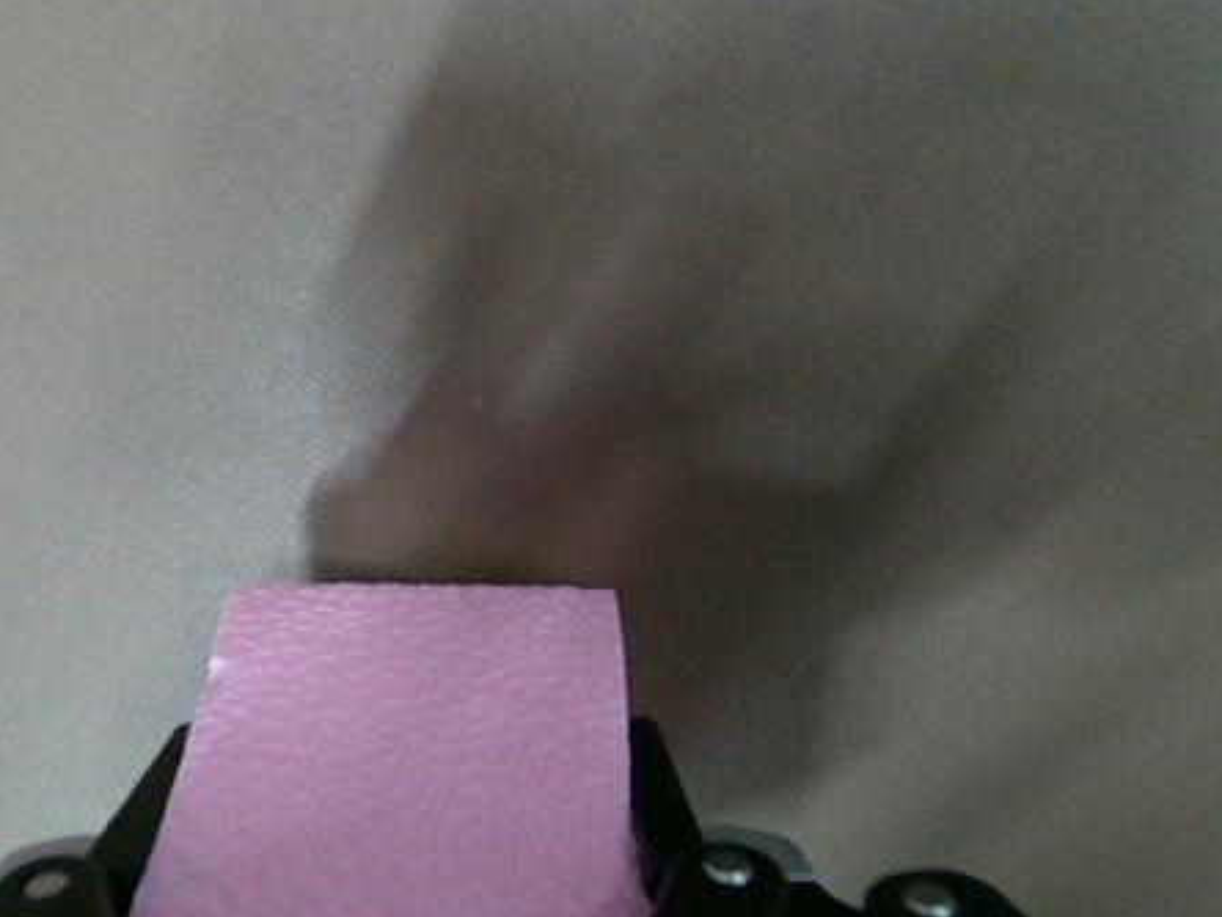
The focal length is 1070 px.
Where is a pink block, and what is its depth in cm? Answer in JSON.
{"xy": [405, 761], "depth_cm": 13.0}
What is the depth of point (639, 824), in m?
0.13
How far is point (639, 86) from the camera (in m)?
0.13
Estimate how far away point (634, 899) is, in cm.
11.4
